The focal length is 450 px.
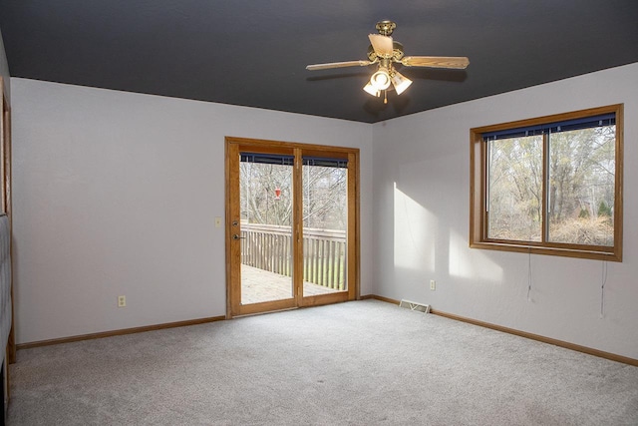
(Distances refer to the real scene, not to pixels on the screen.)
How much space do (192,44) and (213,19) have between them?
472mm

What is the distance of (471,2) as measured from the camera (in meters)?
2.45

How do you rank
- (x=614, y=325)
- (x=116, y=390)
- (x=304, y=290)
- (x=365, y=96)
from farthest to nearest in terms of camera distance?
(x=304, y=290)
(x=365, y=96)
(x=614, y=325)
(x=116, y=390)

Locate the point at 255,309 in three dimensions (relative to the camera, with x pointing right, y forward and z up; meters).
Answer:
(-0.71, 5.05, -1.09)

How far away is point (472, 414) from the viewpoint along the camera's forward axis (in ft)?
8.82

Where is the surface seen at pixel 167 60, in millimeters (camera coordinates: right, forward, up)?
(-1139, 3395, 1151)

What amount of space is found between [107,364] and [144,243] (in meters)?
1.27

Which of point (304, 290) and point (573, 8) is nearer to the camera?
point (573, 8)

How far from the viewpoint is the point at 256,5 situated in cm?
248

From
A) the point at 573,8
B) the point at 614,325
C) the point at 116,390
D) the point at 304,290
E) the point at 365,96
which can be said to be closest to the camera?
the point at 573,8

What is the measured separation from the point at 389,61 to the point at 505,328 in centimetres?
299

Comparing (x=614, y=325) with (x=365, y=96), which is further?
(x=365, y=96)

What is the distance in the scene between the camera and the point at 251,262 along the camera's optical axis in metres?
5.05

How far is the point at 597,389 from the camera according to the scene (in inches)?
120

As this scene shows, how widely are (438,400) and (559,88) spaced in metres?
2.87

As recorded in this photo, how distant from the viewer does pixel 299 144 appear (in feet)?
17.5

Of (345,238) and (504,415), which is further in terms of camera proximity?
(345,238)

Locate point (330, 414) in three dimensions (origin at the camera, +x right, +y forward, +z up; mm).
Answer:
(68, 2682, -1200)

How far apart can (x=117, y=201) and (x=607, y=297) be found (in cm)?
438

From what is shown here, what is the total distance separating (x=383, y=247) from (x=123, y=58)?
371cm

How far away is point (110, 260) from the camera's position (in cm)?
424

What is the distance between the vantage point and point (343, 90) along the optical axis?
14.0 feet

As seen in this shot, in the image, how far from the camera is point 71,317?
160 inches
